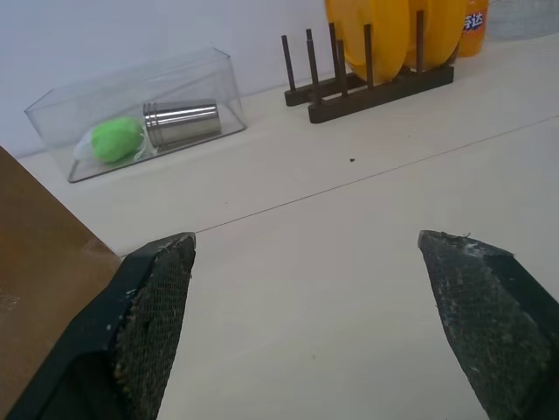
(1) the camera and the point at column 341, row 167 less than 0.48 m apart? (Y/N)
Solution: Y
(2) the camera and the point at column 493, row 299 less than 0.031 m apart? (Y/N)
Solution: N
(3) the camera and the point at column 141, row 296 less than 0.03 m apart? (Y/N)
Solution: N
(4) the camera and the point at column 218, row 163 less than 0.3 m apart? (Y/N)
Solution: N
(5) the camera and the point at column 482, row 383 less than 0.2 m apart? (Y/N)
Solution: Y
